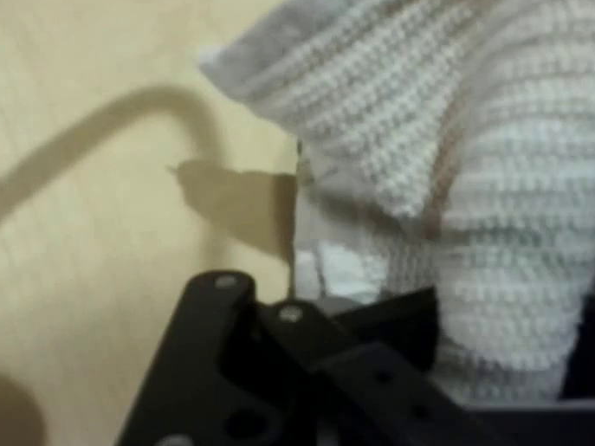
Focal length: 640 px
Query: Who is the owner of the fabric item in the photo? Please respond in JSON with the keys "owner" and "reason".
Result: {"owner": null, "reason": "The photo does not show who owns the fabric item."}
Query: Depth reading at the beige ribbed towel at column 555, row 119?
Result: About 4.4 in
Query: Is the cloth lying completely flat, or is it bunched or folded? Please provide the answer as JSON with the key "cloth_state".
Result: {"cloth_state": "bunched or folded"}
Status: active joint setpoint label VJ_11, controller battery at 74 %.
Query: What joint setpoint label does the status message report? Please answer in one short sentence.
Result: The reported joint setpoint label is VJ_11.
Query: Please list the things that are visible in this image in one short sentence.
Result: A light ribbed cloth, a black mechanical gripper and a pale surface with shadows on it are visible.
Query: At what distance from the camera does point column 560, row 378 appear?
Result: About 4.6 in
